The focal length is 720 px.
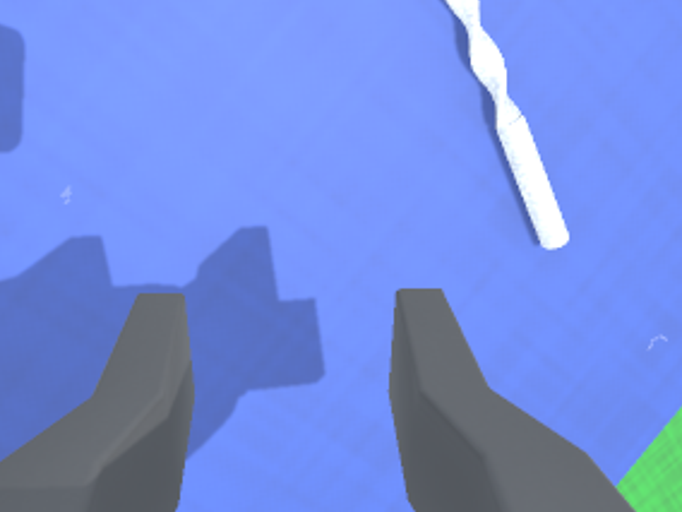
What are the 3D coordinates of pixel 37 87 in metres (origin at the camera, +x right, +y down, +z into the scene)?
(-0.061, -0.034, 0.140)

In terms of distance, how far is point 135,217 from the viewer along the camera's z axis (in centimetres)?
15.4

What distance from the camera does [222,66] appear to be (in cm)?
15.0

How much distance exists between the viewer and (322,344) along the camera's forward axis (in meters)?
0.178

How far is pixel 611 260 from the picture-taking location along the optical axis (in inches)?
7.77

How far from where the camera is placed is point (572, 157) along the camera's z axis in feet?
0.604

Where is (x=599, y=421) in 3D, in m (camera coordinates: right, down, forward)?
(0.074, 0.047, 0.213)

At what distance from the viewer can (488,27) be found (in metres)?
0.166

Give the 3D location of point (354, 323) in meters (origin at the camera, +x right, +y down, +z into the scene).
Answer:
(0.003, 0.016, 0.179)

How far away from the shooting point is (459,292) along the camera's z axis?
18.5 cm

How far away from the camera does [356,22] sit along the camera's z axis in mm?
156

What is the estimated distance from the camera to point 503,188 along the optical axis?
0.592 feet
